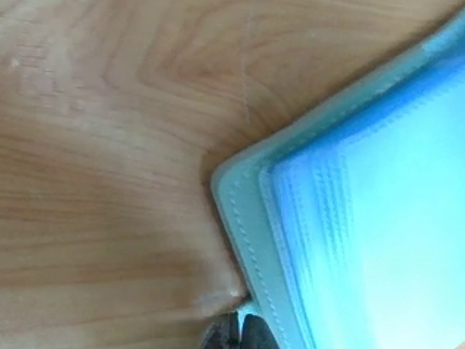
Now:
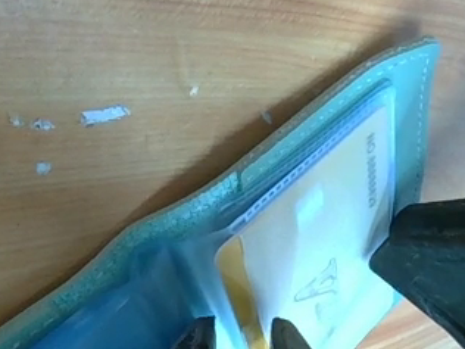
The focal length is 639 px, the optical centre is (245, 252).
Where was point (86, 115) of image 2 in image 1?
out of view
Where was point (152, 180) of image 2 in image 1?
out of view
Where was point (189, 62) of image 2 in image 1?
out of view
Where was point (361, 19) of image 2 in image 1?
out of view
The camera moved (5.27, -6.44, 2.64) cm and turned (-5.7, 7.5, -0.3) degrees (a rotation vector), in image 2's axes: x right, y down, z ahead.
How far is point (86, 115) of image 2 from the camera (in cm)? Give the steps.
Same point in image 1: out of view, so can't triangulate
Depth ~ 10.3 cm
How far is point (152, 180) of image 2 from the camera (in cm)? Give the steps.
Same point in image 1: out of view, so can't triangulate
Depth ~ 12.0 cm
